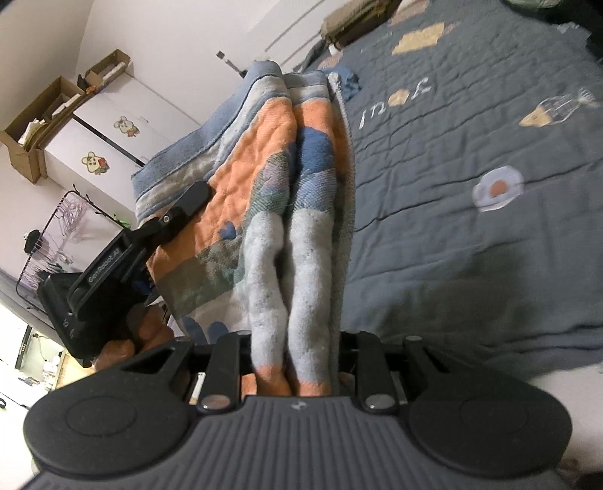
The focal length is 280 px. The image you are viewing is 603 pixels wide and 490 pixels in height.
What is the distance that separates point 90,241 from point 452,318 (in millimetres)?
2545

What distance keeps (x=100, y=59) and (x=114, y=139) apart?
106.5 centimetres

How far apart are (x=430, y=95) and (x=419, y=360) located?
54.1 centimetres

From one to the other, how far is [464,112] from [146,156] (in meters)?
2.29

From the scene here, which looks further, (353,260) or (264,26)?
(264,26)

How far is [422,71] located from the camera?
49.7 cm

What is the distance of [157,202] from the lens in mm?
166

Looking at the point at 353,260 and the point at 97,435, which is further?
the point at 353,260

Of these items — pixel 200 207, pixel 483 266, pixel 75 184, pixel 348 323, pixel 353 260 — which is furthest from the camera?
pixel 75 184

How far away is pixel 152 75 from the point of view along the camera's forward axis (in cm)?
192.1

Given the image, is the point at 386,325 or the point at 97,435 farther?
the point at 386,325

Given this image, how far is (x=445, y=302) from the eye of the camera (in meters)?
0.25

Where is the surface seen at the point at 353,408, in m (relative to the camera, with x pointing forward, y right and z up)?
(0.056, 0.012, -0.035)

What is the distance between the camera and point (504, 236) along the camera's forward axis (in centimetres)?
22.2

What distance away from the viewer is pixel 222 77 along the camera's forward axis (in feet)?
6.26

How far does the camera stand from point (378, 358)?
7.7 centimetres

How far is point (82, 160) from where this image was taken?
63.00 inches

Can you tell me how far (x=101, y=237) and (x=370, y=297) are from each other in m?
2.44

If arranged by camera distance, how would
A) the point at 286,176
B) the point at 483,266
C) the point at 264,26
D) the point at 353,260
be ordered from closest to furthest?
the point at 286,176
the point at 483,266
the point at 353,260
the point at 264,26

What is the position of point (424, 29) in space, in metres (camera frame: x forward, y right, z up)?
(0.630, 0.410, 0.736)

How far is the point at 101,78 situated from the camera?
163.3 cm

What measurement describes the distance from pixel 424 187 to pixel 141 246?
335mm

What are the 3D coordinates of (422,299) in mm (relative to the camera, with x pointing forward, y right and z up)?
(267, 127, -46)
